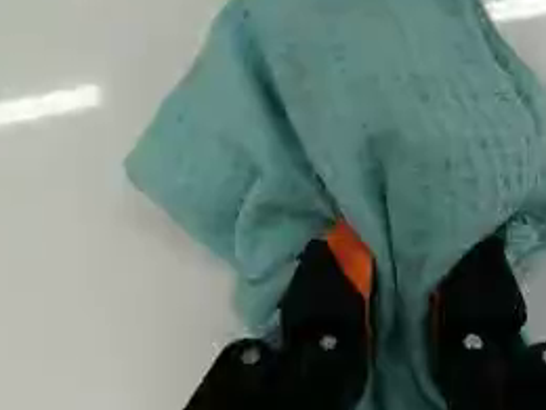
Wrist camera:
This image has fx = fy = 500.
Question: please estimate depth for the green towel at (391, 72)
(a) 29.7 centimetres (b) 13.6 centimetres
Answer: (b) 13.6 centimetres

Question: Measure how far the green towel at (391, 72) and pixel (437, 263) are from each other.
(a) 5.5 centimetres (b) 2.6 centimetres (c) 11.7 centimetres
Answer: (a) 5.5 centimetres

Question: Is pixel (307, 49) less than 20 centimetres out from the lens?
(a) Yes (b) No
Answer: (a) Yes

